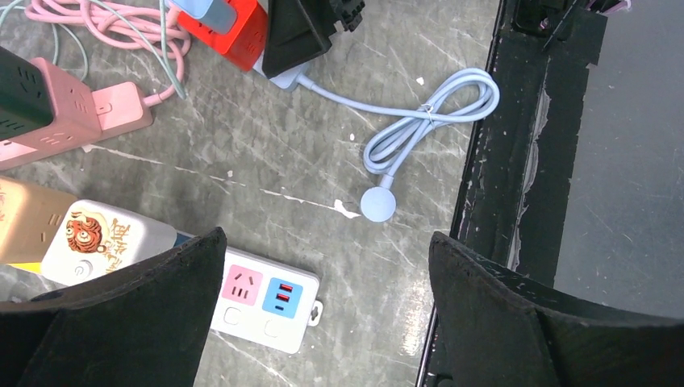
In terms of depth, which comes first from the camera: pixel x=157, y=90 or pixel x=121, y=310? Answer in JSON.
Answer: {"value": "pixel x=121, y=310"}
In terms of depth, which comes first from the camera: pixel x=235, y=20 or pixel x=110, y=365? Answer in JSON.
Answer: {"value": "pixel x=110, y=365"}
In terms of depth, which comes first from the camera: pixel x=64, y=231 or pixel x=262, y=125? Answer in JSON.
Answer: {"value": "pixel x=64, y=231"}
